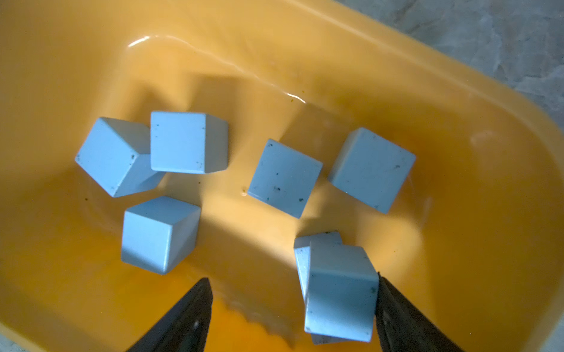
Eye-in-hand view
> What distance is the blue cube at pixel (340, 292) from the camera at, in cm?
8.4
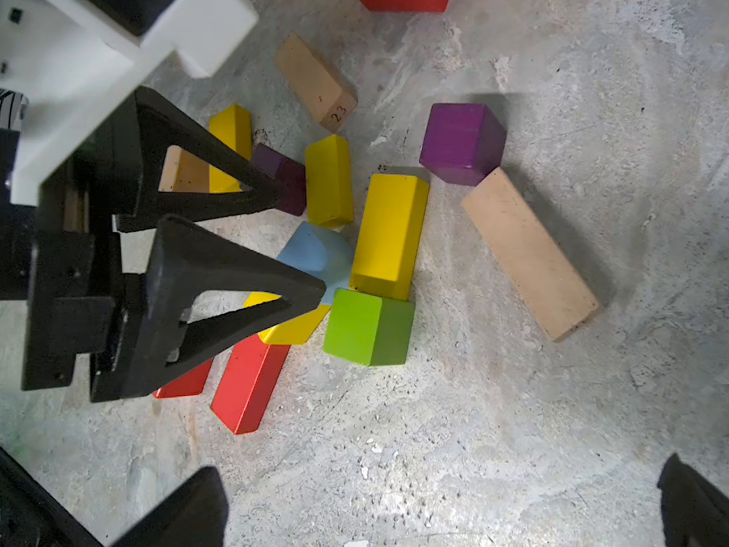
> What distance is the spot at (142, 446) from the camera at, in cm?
34.7
